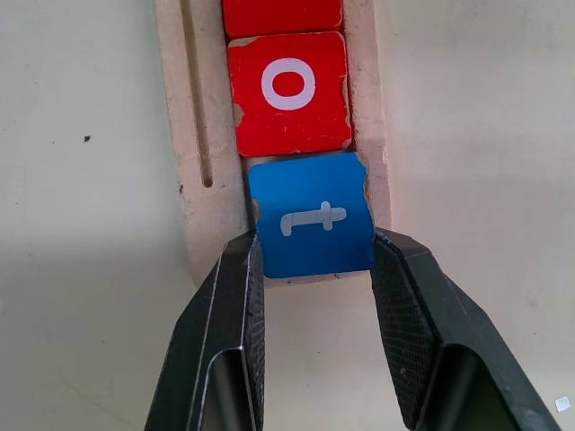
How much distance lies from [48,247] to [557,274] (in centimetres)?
15.5

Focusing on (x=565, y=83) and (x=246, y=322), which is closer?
(x=246, y=322)

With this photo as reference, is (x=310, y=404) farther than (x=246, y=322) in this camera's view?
Yes

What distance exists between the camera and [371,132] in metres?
0.099

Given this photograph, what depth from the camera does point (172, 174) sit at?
101 mm

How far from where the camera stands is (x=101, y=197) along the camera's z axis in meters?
0.103

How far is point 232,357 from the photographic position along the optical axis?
59 mm

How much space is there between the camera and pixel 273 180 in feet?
0.307

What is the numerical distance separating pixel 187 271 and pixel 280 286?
2.8 centimetres

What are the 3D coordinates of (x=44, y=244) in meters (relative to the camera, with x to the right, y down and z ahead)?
(-0.072, 0.009, 0.105)

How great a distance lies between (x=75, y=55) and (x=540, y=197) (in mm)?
144

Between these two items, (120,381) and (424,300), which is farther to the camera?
(120,381)

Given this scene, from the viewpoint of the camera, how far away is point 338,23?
0.093 meters

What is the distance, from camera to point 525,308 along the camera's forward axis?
0.108 m

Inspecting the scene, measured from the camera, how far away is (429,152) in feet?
0.338

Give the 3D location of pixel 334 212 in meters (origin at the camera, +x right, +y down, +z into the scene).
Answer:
(0.013, -0.001, 0.091)

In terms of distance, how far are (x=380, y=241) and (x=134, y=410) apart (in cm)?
9.0

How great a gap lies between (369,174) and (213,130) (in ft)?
0.148

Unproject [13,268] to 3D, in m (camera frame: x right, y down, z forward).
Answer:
(-0.082, 0.016, 0.105)

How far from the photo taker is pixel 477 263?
0.349 feet
